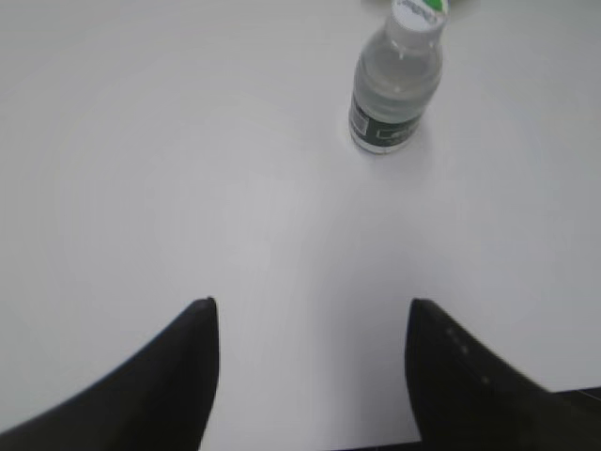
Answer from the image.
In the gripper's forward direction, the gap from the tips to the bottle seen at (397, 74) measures 206mm.
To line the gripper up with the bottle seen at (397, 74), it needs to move 57mm to the right.
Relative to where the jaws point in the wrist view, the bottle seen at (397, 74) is 50mm up.
